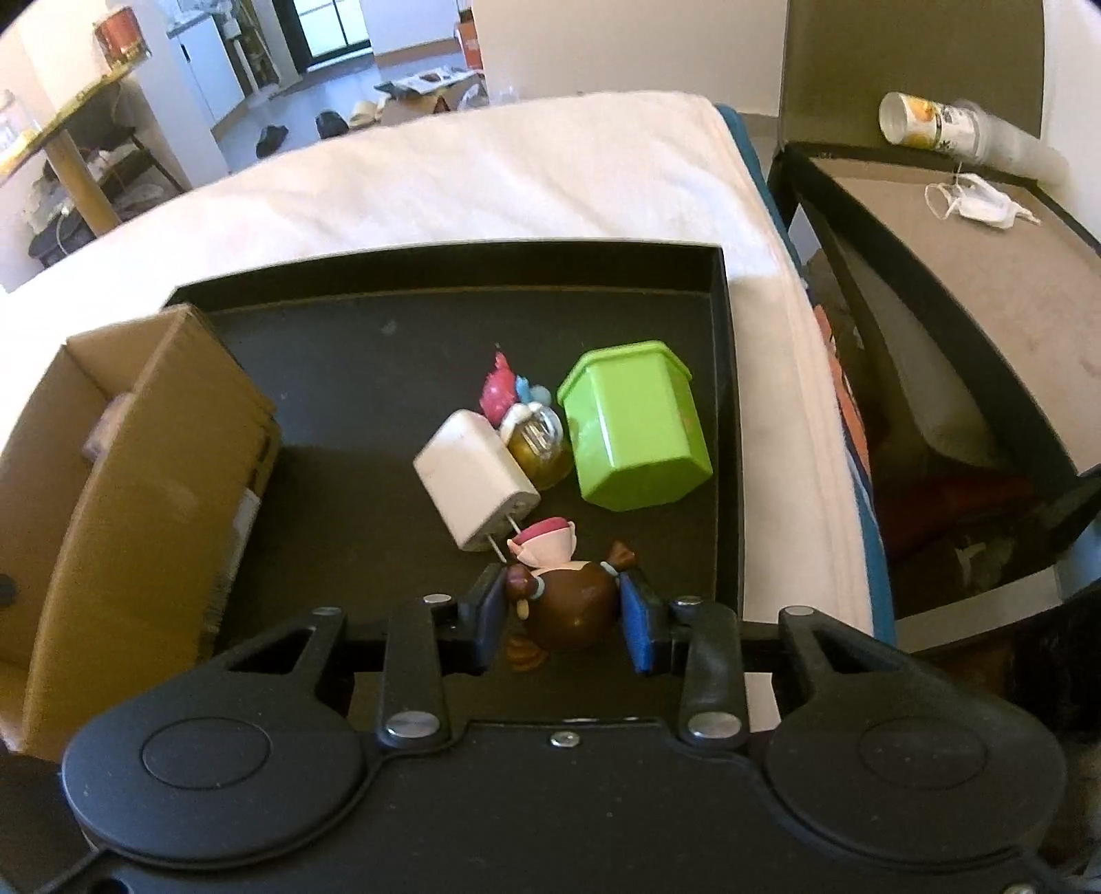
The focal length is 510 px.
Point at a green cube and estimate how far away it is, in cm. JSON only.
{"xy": [640, 448], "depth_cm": 18.1}
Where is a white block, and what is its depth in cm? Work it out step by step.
Location: (472, 479)
Edges: (435, 505), (510, 454)
Span in the image = √((510 − 435)² + (505 − 454)²) = 91 px
Real span ≈ 3.8 cm
Distance = focal length × real span ÷ span in the image = 510 × 3.8 ÷ 91 = 21.3 cm
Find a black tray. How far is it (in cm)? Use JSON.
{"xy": [365, 349], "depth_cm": 28.4}
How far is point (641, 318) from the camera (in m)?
0.270
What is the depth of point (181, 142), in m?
1.163
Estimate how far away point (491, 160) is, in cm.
37.9
